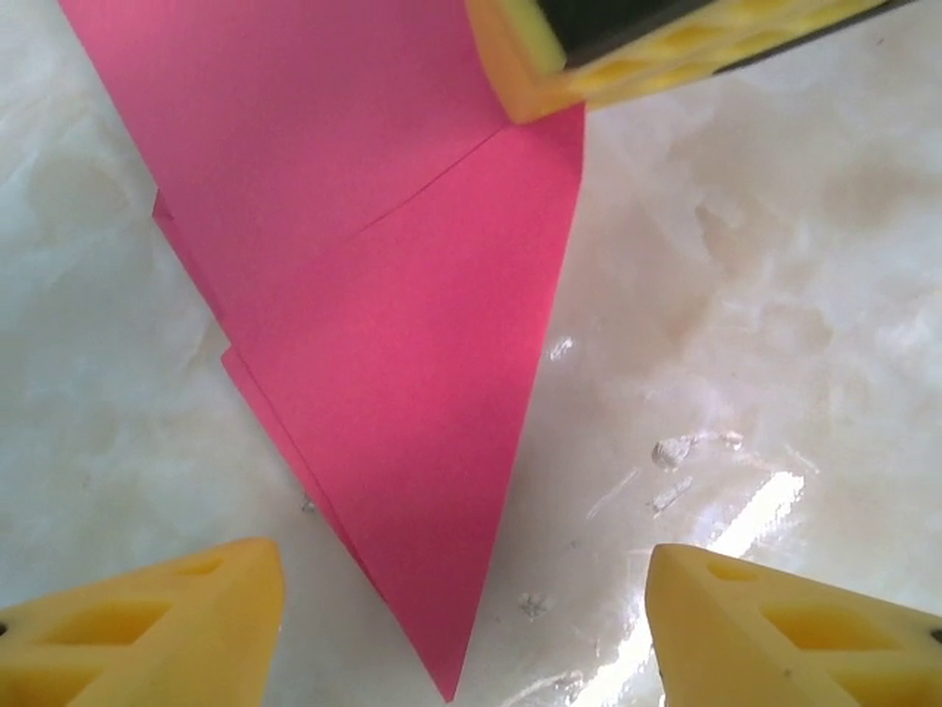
Left or right: which way must the jaws travel to line up with the paper near <371, 229>?
left
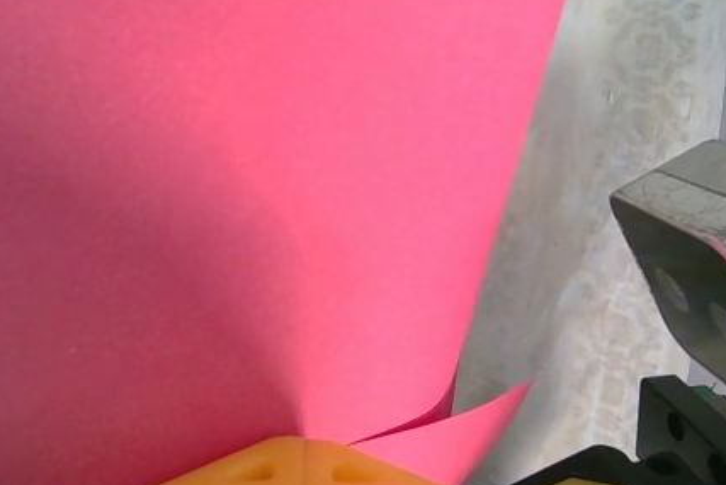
Left or right: which way must the jaws travel to line up with the paper near <157, 99>?
left
